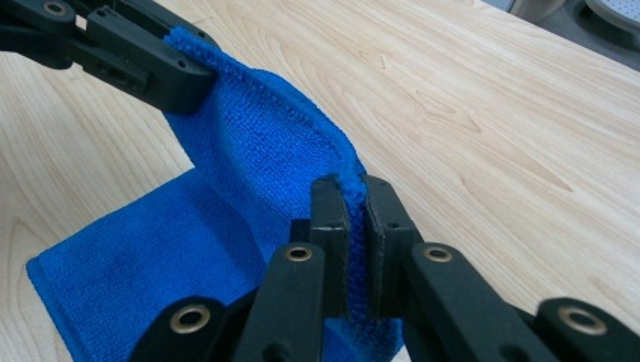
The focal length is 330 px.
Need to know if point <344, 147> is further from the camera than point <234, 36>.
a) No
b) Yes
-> a
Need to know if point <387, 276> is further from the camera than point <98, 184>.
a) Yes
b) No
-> b
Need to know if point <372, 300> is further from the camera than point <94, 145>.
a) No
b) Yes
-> a
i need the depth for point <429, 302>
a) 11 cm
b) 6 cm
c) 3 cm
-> b
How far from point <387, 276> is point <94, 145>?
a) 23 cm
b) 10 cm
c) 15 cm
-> a
